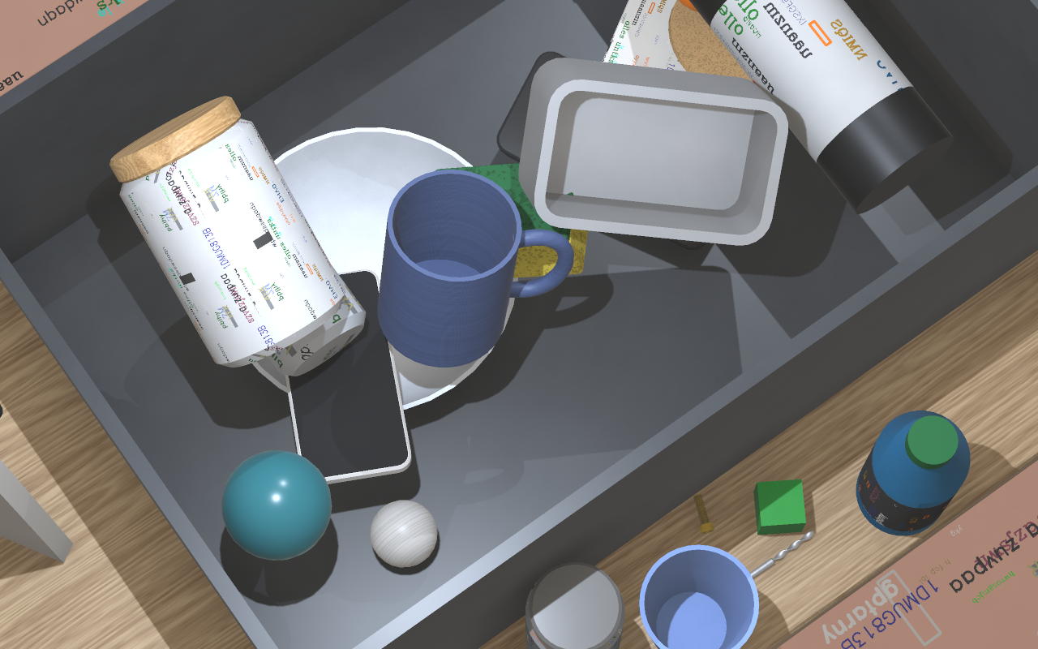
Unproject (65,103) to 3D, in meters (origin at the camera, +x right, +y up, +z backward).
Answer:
(-0.275, 0.134, -1.586)

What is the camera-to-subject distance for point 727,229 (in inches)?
62.99

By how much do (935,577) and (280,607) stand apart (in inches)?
43.51

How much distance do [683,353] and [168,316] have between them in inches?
13.43

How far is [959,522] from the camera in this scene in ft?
8.66

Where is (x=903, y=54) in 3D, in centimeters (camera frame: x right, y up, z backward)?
(26.2, 18.3, -178.2)

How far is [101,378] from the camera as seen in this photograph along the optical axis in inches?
67.82

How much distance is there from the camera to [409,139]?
170.2 cm

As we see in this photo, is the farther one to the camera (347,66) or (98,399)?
(347,66)

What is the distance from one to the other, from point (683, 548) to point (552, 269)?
7.42 inches

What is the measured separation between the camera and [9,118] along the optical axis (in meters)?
1.56

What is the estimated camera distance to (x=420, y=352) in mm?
1588

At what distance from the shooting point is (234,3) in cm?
161.9

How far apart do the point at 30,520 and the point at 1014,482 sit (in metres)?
1.34

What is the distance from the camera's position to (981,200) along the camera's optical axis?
5.750ft

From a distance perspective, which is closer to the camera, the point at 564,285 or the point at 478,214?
the point at 478,214

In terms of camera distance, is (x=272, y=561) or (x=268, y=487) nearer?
(x=268, y=487)

